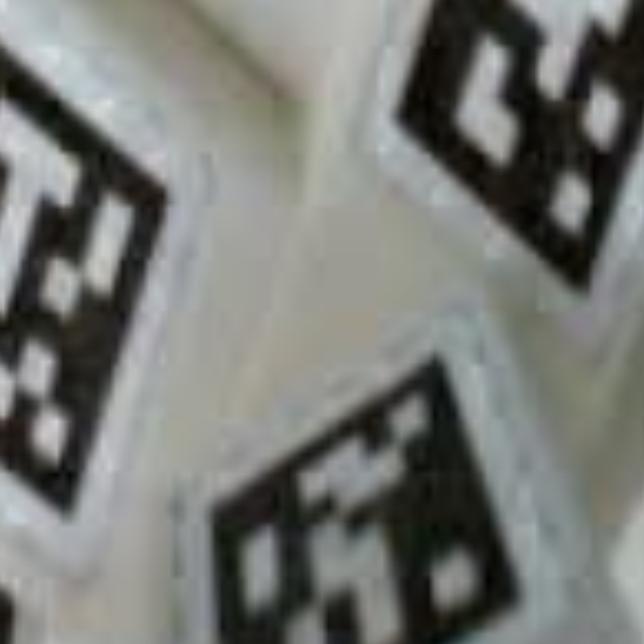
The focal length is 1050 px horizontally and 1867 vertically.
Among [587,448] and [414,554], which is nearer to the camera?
[414,554]

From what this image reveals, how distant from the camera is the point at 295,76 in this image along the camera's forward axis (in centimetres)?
9.8

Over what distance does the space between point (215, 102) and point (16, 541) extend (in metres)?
0.029

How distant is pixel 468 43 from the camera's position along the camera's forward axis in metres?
0.090

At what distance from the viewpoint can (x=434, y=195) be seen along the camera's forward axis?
9.3cm

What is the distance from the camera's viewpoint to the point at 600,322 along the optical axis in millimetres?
96

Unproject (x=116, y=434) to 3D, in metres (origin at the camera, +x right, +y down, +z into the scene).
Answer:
(-0.019, 0.006, 0.094)

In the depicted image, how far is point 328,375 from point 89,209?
23mm

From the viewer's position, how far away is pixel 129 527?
0.317ft

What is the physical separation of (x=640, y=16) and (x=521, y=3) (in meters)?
0.011

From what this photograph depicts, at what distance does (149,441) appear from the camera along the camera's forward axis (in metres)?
0.095

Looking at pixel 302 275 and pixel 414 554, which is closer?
pixel 414 554

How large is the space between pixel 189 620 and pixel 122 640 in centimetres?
2.3

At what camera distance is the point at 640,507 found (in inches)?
7.18

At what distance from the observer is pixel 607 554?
7.28 inches

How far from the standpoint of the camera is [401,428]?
0.265 feet

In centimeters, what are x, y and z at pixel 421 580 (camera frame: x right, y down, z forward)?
(0.7, 1.0, 7.1)

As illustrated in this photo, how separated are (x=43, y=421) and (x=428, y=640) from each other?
0.041 m

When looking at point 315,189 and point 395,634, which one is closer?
point 395,634

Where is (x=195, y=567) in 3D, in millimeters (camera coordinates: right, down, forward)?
(-10, 11, 81)
